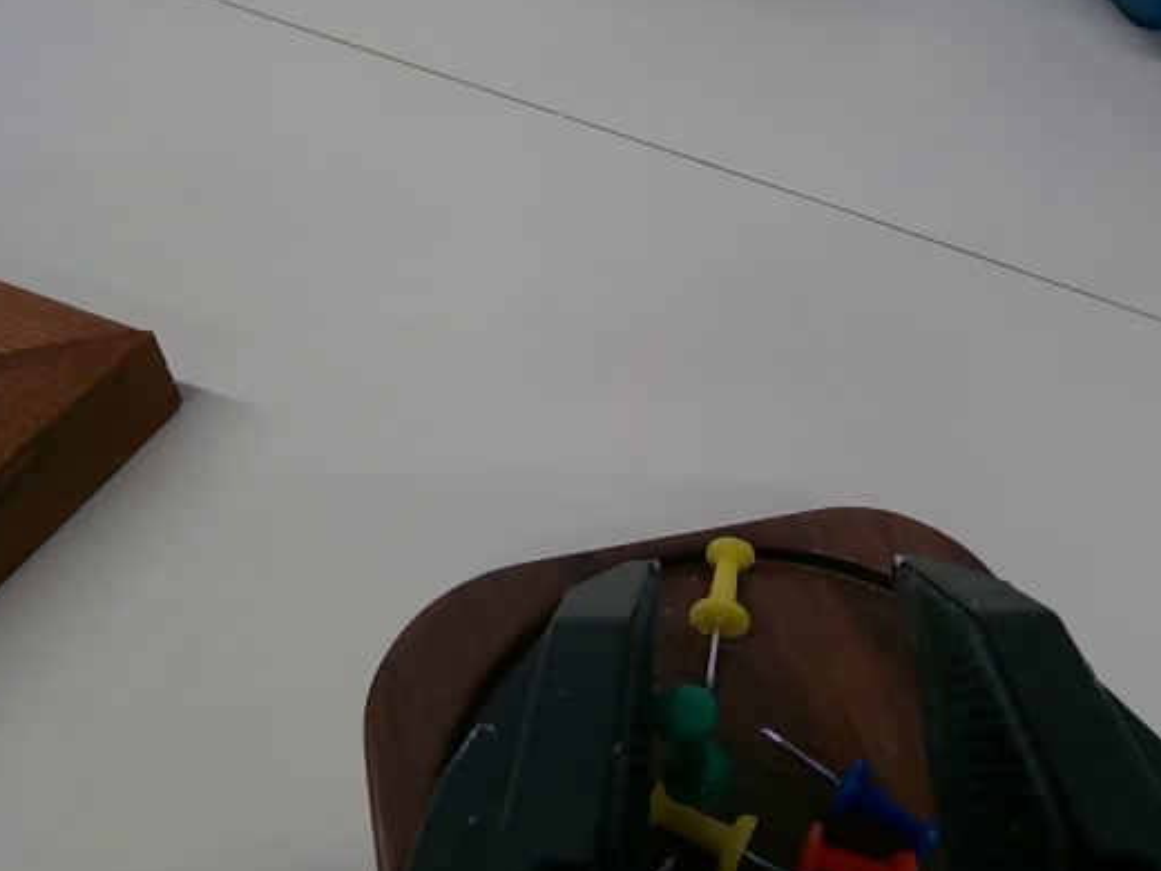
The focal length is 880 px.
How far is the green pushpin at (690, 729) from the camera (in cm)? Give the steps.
True size ≈ 1.5 cm
Opposite edges: (683, 683), (702, 807)
Apparent size = sqrt((702 - 683)^2 + (807 - 683)^2) = 125 px
Depth = focal length * true size / apparent size = 880 * 1.5 / 125 = 10.6 cm
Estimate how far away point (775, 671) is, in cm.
12.7
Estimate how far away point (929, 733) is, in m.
0.09
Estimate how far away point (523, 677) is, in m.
0.07
